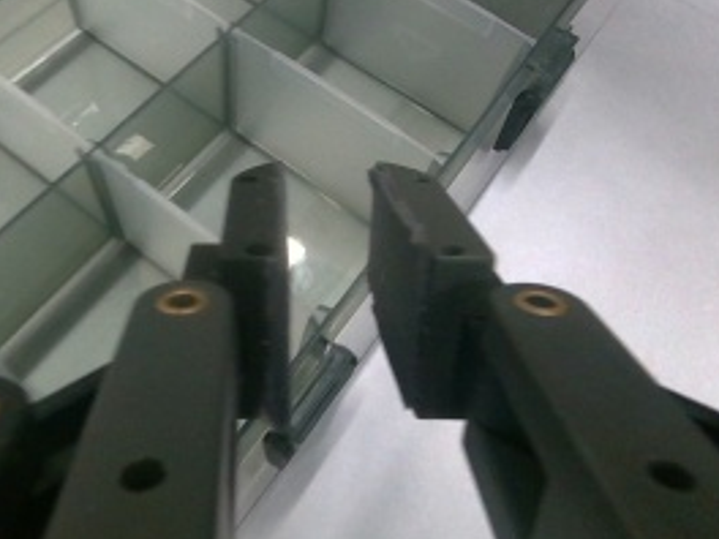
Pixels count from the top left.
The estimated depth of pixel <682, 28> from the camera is 24 cm.
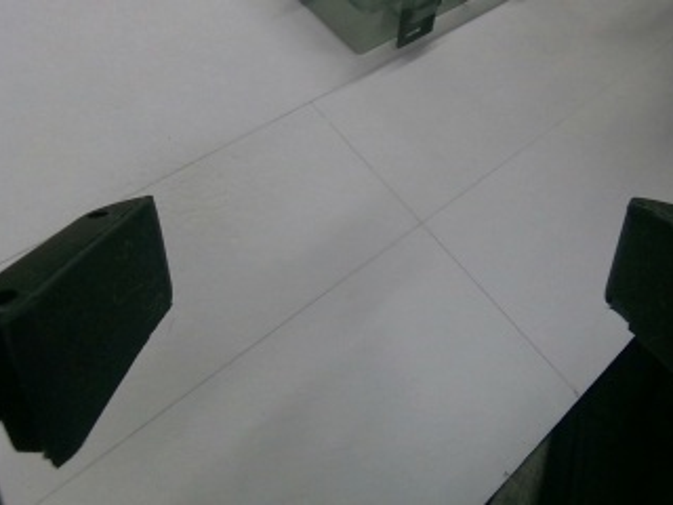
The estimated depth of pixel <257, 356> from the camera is 19 cm.
